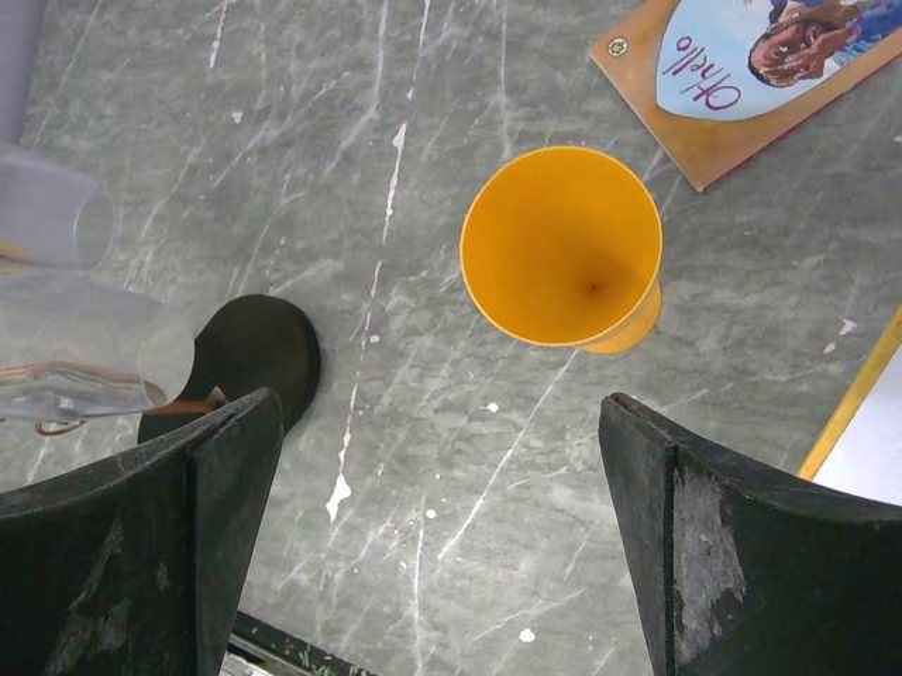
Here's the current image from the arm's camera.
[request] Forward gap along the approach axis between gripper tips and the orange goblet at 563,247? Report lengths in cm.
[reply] roughly 14.3 centimeters
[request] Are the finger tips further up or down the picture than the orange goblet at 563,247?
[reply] down
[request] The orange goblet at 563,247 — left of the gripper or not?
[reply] no
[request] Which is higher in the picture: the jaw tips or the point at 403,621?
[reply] the jaw tips
